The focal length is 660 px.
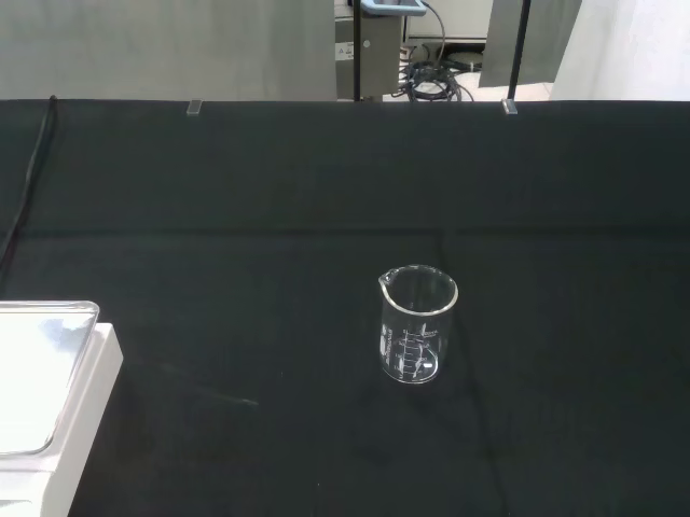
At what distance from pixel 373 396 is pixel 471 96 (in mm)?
2122

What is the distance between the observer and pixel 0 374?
0.564 m

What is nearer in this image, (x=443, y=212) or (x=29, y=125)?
(x=443, y=212)

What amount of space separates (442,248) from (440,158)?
20.0 centimetres

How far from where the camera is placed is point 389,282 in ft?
2.007

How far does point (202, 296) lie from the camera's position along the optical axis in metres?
0.717

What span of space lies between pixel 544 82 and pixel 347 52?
0.669m

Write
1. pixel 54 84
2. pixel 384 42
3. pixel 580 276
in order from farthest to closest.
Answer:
pixel 384 42 > pixel 54 84 > pixel 580 276

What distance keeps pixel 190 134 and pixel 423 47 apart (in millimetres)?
1972

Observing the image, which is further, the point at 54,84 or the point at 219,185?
the point at 54,84

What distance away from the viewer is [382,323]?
61.9 cm

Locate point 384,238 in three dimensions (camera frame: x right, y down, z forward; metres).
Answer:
(0.044, -0.026, 0.800)

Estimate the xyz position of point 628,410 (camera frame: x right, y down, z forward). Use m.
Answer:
(0.259, 0.140, 0.615)

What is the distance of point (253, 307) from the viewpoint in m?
0.706

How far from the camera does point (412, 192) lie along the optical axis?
87.5 centimetres

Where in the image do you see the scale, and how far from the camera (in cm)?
(49, 414), 53.4 cm

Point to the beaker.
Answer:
(417, 324)

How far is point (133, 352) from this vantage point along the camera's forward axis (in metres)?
0.657

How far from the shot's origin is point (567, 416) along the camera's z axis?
1.995 feet
